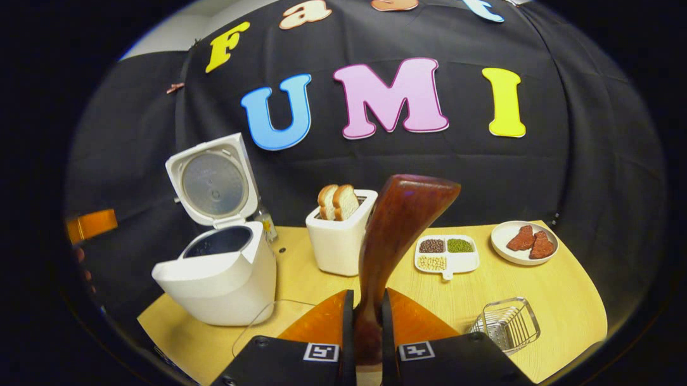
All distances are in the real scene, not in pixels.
How long would a straight line from the spot at pixel (268, 274) to the spot at pixel (272, 56) be?
=> approximately 34 inches
The spot at pixel (272, 56) vs the spot at pixel (268, 274): is the first one farther from the camera?
=> yes
How far is the spot at pixel (449, 315) from where the picture was taken?
=> approximately 10 inches
How much more distant than the spot at pixel (419, 199) is the spot at pixel (217, 310)?
=> approximately 6 inches
Estimate the distance between the camera and the spot at pixel (526, 227).
=> approximately 15 inches
How much distance separates the camera from the spot at pixel (252, 266)?
=> approximately 12 inches
distance the spot at pixel (526, 227) and the spot at pixel (217, 310)
=> approximately 30 inches
Kindly provide the distance between the spot at pixel (449, 315) and the spot at pixel (252, 266).
=> approximately 15 inches
